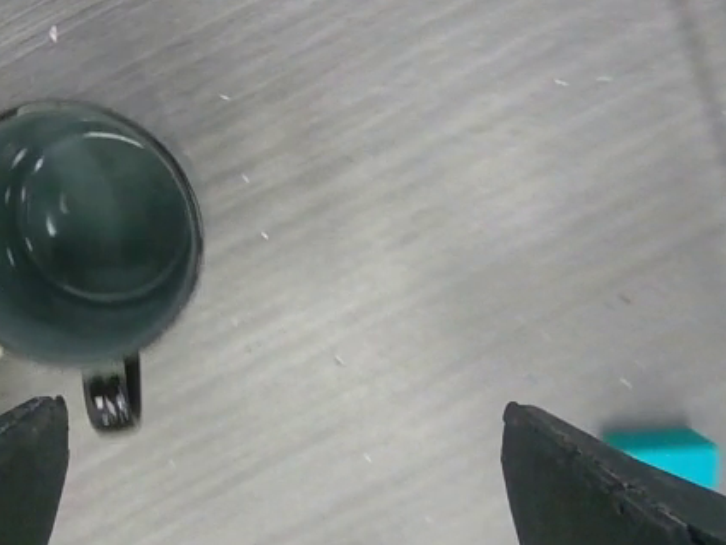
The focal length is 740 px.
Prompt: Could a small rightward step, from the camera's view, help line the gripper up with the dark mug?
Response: no

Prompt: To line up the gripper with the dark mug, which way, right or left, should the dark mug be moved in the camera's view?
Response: right

